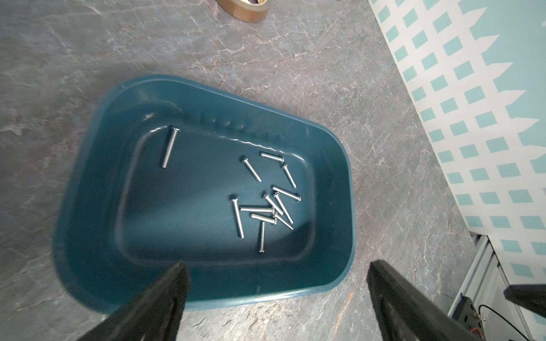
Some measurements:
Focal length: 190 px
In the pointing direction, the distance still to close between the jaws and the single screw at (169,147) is 0.123 m.
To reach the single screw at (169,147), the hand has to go left.
